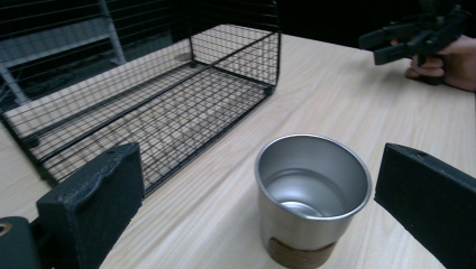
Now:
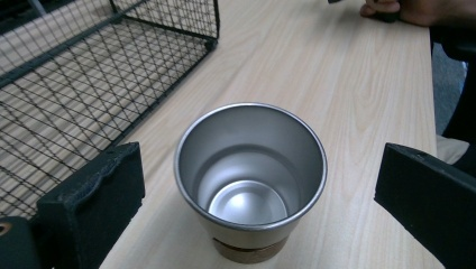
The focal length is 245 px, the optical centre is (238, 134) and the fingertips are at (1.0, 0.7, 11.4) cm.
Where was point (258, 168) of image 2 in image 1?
[309, 192]
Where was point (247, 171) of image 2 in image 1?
[300, 194]
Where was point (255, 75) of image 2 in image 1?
[306, 118]
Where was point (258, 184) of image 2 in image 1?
[307, 207]
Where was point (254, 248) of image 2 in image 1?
[304, 249]
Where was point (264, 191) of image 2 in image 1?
[311, 213]
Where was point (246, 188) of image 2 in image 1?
[297, 209]
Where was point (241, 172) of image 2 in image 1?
[295, 192]
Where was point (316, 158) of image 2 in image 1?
[361, 183]
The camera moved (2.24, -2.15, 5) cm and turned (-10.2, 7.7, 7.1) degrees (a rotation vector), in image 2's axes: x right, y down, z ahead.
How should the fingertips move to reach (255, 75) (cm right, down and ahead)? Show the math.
In image 1: (306, 118)
Lens distortion: small
Corrected for the turn = (306, 118) rotated by (10.2, -7.7, -7.1) degrees = (268, 68)
Shift in x = 268 - 255 = 13 px
Pixels from centre = 268 - 238 = 30 px
Depth = (focal length × move right - pixels from centre × move ahead) / shift = (245 × 2.24 - 30 × 5) / 13 = (548.8 - 150) / 13 = 398.8 / 13 = 30.7 cm
Right of the camera = (x - centre x) × depth / focal length = (255 - 238) × 30.7 / 245 = 2.1 cm
Down from the camera = (y - centre y) × depth / focal length = (75 - 134) × 30.7 / 245 = -7.4 cm
From the fingertips = (right, down, depth) - fingertips = (2.1, -7.4, 30.7) - (1.0, 0.7, 11.4) = (1.1, -8.1, 19.3) cm
Would closing now pinch that exact spot? no
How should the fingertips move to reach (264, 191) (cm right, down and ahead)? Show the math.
In image 1: (311, 213)
Lens distortion: small
Corrected for the turn = (311, 213) rotated by (10.2, -7.7, -7.1) degrees = (280, 158)
Shift in y = 158 - 191 = -33 px
Pixels from centre = 158 - 134 = 24 px
Depth = (focal length × move down - pixels from centre × move ahead) / shift = (245 × (-2.15) - 24 × 5) / (-33) = (-526.75 - 120) / (-33) = -646.75 / (-33) = 19.6 cm
Right of the camera = (x - centre x) × depth / focal length = (264 - 238) × 19.6 / 245 = 2.1 cm
Down from the camera = (y - centre y) × depth / focal length = (191 - 134) × 19.6 / 245 = 4.6 cm
From the fingertips = (right, down, depth) - fingertips = (2.1, 4.6, 19.6) - (1.0, 0.7, 11.4) = (1.1, 3.9, 8.2) cm
Would closing now pinch that exact spot? no
